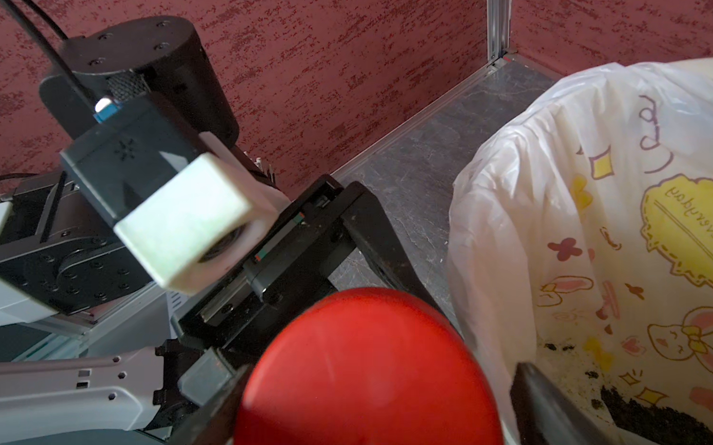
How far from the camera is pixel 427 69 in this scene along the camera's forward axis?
26.29 inches

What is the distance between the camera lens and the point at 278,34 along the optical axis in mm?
501

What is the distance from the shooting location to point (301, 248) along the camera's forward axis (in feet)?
0.505

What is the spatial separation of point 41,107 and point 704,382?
2.571 ft

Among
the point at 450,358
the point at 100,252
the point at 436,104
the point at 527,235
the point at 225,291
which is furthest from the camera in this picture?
the point at 436,104

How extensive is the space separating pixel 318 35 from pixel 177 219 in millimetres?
528

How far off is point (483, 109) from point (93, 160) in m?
0.642

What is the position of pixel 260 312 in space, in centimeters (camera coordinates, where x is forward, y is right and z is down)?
(16.7, -4.7, 4.1)

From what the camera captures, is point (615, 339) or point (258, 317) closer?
point (258, 317)

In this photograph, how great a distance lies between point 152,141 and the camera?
0.089 m

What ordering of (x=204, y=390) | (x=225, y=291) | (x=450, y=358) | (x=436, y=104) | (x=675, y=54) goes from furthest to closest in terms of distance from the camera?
(x=436, y=104)
(x=675, y=54)
(x=225, y=291)
(x=204, y=390)
(x=450, y=358)

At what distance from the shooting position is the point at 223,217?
3.37 inches

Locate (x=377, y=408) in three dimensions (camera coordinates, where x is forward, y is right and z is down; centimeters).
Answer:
(7.4, 0.5, 3.9)

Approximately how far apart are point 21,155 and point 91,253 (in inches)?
16.64

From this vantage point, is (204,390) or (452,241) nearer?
(204,390)

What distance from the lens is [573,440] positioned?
7.1 centimetres

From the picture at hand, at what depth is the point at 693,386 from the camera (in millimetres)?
276

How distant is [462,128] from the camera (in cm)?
60.3

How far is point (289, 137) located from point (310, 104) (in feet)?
0.236

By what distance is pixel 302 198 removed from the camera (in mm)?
169

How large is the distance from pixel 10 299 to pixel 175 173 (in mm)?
185

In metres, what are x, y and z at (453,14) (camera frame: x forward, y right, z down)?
(0.614, 0.199, -0.393)

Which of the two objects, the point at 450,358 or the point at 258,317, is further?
the point at 258,317
